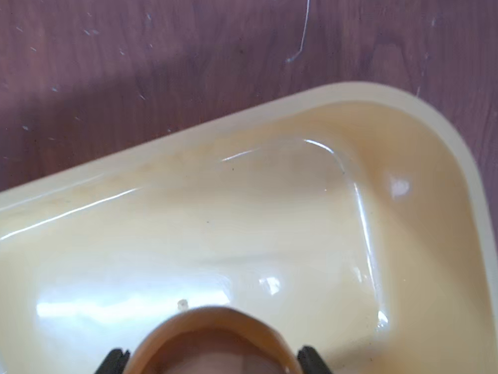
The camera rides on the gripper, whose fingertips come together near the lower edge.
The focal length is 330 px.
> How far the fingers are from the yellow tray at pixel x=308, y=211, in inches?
~3.9 in
